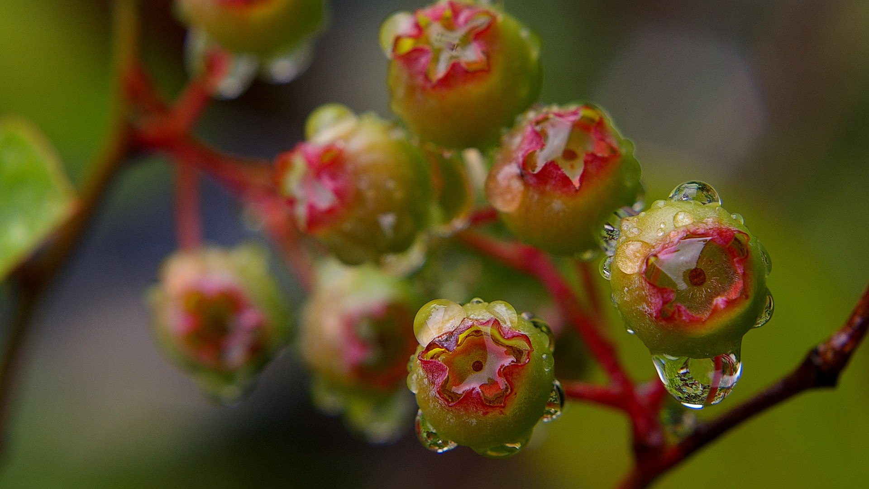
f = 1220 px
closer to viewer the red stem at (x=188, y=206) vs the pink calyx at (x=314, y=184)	The pink calyx.
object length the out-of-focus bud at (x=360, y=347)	1 cm.
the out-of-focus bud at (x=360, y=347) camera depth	7 cm.
